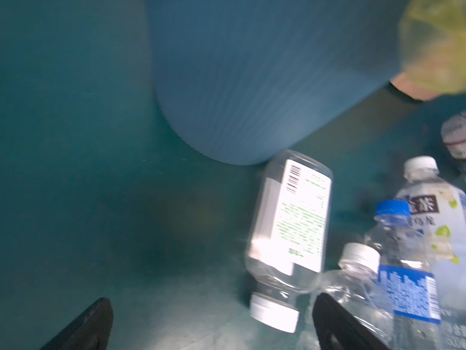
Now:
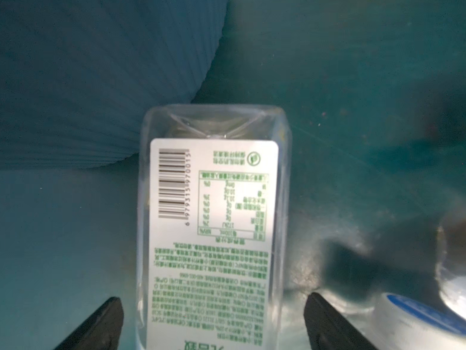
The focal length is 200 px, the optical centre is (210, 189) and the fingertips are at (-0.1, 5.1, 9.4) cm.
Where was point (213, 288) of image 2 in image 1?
[301, 227]
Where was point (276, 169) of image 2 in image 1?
[328, 188]
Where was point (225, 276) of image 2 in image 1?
[307, 223]
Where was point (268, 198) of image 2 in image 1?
[325, 197]
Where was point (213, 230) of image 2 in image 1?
[305, 202]
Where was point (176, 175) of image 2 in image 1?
[295, 176]
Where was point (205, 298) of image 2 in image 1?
[297, 230]
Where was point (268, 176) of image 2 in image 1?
[326, 189]
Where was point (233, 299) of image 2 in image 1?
[308, 234]
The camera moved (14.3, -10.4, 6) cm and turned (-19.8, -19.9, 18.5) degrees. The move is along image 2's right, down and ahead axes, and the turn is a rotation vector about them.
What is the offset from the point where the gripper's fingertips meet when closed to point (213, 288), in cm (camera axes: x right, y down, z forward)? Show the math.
Match in image 1: (301, 227)
Lens distortion: small
Corrected for the turn = (301, 227) rotated by (19.8, 19.9, -18.5) degrees = (406, 104)
Parallax in x = 406 - 213 = 193 px
Pixels from centre = 406 - 210 = 196 px
Depth = (focal length × move right - pixels from centre × move ahead) / parallax = (200 × 14.3 - 196 × 6) / 193 = (2860 - 1176) / 193 = 1684 / 193 = 8.7 cm
Right of the camera ≈ 0.1 cm
Down from the camera ≈ 4.0 cm
Offset = (right, down, depth) - fingertips = (0.1, 4.0, 8.7) - (-0.1, 5.1, 9.4) = (0.2, -1.1, -0.7) cm
Between the fingers? maybe
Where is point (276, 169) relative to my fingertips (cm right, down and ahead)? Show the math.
Match in image 1: (328, 188)
Lens distortion: small
Corrected for the turn = (328, 188) rotated by (19.8, 19.9, -18.5) degrees = (453, 27)
Parallax in x = 453 - 276 = 177 px
Pixels from centre = 453 - 210 = 243 px
Depth = (focal length × move right - pixels from centre × move ahead) / parallax = (200 × 14.3 - 243 × 6) / 177 = (2860 - 1458) / 177 = 1402 / 177 = 7.9 cm
Right of the camera = (x - centre x) × depth / focal length = (276 - 210) × 7.9 / 200 = 2.6 cm
Down from the camera = (y - centre y) × depth / focal length = (169 - 189) × 7.9 / 200 = -0.8 cm
Offset = (right, down, depth) - fingertips = (2.6, -0.8, 7.9) - (-0.1, 5.1, 9.4) = (2.7, -5.9, -1.5) cm
Between the fingers? no
